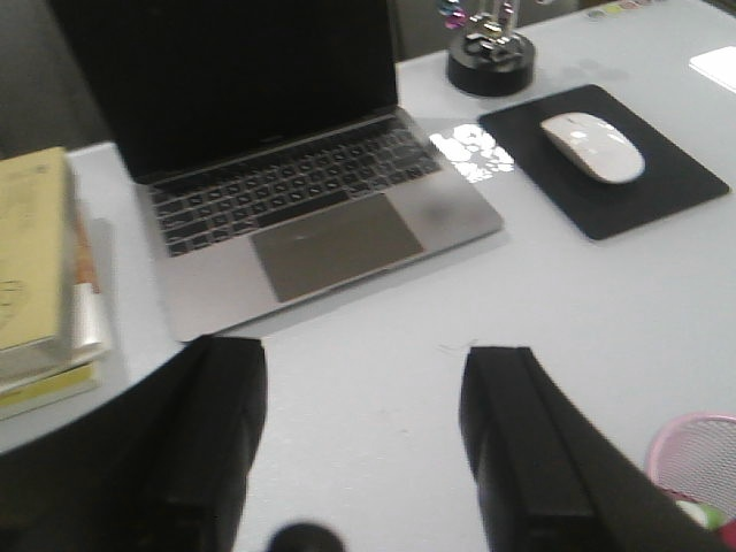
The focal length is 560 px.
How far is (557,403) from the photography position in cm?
9.1

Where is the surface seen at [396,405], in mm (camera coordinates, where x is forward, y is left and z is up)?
(405, -19, -111)

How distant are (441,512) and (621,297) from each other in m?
0.230

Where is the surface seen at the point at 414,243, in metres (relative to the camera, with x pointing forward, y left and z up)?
(0.496, -0.040, 0.007)

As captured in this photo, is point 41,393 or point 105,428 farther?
point 41,393

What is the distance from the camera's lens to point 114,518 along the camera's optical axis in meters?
0.068

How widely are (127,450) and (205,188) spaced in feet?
1.657

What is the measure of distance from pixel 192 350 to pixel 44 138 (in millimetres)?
911

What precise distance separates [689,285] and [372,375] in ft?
0.896

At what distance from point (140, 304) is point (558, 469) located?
0.456 m

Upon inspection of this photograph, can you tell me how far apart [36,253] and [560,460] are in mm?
440

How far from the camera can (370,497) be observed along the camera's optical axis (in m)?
0.363

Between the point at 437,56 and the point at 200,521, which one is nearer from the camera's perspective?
the point at 200,521

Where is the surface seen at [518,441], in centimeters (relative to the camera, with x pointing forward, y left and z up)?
(8.2, -2.2, -2.7)

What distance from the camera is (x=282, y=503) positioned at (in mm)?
363

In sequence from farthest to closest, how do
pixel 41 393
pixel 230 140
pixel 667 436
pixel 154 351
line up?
pixel 230 140 > pixel 154 351 > pixel 41 393 > pixel 667 436

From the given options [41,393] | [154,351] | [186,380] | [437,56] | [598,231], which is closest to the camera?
[186,380]

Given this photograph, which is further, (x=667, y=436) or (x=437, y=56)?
(x=437, y=56)

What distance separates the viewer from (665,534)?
64mm

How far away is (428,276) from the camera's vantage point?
19.07 inches

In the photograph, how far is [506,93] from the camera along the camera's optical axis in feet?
2.173

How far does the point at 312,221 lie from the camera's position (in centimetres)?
51.9

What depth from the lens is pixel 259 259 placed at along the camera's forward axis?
1.609ft
